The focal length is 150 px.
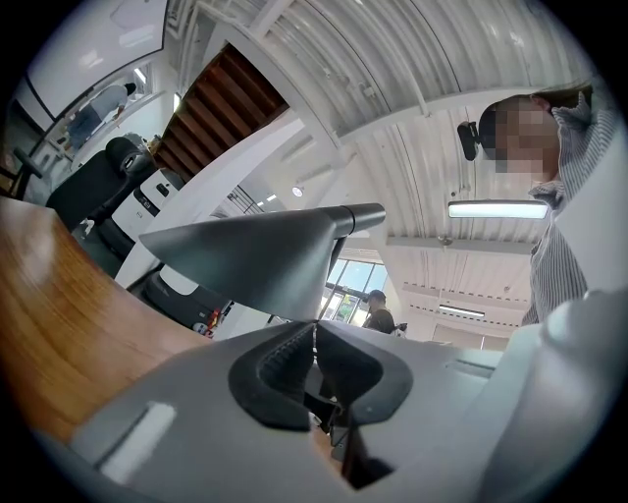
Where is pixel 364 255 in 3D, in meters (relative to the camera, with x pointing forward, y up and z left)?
(7.674, -0.320, -2.779)

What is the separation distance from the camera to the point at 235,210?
600.8 cm

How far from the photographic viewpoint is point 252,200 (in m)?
6.65

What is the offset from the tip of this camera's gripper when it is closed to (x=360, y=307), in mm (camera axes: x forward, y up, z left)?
(6242, -2609, -2188)

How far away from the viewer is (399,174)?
5.194 ft

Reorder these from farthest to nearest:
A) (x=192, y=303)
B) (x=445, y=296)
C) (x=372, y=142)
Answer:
(x=445, y=296)
(x=372, y=142)
(x=192, y=303)

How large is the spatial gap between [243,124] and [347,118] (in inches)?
53.09

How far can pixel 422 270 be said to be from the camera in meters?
2.83

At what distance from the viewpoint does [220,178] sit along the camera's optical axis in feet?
3.67

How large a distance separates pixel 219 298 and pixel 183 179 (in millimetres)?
2240

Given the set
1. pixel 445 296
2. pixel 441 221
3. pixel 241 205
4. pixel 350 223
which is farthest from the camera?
pixel 241 205

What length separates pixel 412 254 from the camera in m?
2.61

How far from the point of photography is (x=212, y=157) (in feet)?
5.91

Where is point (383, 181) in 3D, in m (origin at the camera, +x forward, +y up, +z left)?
(1.797, 0.935, -0.958)

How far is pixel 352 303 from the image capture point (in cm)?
670.4

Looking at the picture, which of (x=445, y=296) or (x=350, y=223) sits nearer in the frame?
(x=350, y=223)

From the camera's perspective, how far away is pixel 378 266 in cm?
710.7

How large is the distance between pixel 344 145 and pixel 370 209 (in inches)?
68.67

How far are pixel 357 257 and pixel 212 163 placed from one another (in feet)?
25.52

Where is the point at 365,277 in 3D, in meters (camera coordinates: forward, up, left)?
(7.150, -1.391, -2.662)

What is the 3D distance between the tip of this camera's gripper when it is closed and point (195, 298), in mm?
1391

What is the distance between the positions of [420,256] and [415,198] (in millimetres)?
1361

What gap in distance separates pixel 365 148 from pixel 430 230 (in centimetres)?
156.9

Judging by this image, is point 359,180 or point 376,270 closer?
point 359,180

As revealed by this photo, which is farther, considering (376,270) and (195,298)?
(376,270)

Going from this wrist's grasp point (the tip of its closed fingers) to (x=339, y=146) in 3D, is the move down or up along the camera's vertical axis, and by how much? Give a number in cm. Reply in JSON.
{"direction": "up", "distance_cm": 122.8}

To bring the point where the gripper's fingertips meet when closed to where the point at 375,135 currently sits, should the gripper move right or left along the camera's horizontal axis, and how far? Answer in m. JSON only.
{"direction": "right", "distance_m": 0.699}
